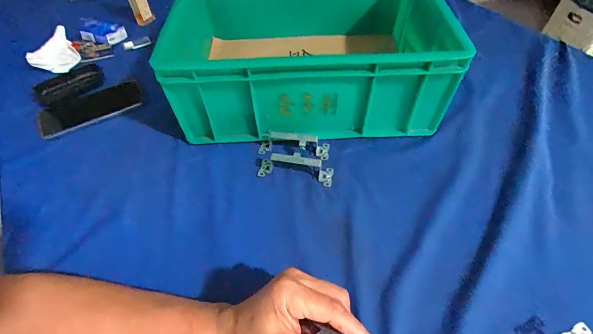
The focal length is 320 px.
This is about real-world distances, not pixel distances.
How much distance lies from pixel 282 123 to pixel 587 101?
0.503m

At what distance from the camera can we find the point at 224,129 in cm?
47.9

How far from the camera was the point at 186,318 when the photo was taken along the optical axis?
287 mm

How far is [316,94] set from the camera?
1.398ft

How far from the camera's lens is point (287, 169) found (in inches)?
18.01

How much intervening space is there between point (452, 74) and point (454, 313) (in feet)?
0.933

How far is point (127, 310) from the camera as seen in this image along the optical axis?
11.55 inches

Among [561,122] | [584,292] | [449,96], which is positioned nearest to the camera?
[584,292]

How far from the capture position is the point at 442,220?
1.342 feet

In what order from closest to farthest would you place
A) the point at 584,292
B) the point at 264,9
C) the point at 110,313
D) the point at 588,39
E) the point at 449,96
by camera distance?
the point at 110,313 < the point at 584,292 < the point at 449,96 < the point at 264,9 < the point at 588,39

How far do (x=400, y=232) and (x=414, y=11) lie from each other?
0.403m

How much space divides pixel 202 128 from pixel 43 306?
0.279 m

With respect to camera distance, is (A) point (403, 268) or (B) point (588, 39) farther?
(B) point (588, 39)

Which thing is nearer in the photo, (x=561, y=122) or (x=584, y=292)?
(x=584, y=292)

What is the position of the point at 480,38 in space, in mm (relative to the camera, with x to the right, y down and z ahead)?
(376, -262, 652)

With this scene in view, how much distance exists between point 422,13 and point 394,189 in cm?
31.0

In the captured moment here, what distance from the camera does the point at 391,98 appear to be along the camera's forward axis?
0.442 metres

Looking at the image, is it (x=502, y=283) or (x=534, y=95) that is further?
(x=534, y=95)

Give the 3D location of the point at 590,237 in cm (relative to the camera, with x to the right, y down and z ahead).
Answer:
(35.2, 8.5, 38.2)

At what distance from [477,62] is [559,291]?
16.45 inches

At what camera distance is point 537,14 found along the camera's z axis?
2124 mm

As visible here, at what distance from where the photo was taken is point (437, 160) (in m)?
0.464

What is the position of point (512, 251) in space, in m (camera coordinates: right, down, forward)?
(0.253, 0.099, 0.375)
